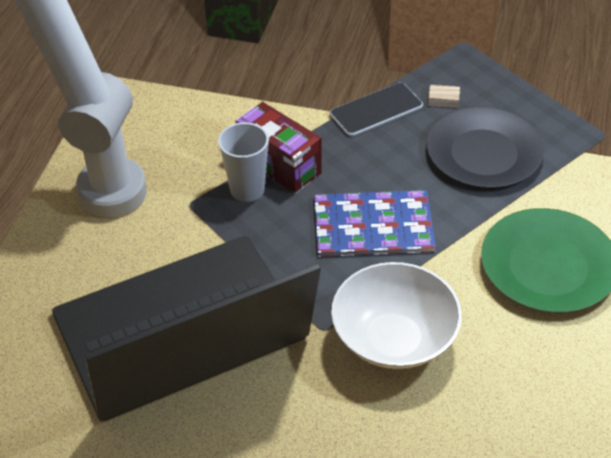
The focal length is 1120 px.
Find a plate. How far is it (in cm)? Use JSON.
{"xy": [485, 146], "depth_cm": 183.9}
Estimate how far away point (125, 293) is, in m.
1.63
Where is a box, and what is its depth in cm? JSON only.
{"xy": [287, 147], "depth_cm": 173.4}
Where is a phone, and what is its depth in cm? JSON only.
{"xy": [375, 109], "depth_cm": 189.8}
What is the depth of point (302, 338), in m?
1.58
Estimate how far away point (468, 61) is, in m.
1.99
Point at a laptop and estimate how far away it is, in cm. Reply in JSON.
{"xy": [188, 337], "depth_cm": 140.4}
